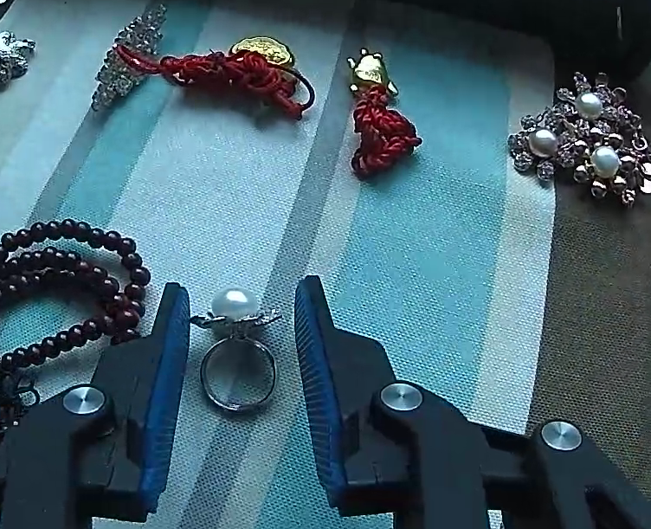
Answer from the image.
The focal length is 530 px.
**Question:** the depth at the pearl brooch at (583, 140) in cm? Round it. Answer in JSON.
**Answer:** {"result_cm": 15}

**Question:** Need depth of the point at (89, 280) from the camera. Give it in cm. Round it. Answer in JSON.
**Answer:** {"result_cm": 12}

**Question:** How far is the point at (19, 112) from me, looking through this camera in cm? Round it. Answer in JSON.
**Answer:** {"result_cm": 16}

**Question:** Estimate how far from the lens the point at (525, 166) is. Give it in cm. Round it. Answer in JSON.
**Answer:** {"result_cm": 15}

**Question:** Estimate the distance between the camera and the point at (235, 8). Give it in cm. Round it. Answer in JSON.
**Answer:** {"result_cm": 17}

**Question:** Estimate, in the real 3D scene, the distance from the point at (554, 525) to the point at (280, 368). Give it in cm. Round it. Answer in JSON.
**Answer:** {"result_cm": 8}

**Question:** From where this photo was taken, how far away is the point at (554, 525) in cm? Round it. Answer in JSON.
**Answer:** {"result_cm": 6}

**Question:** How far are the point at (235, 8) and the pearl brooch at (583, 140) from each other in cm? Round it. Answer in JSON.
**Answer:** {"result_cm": 13}

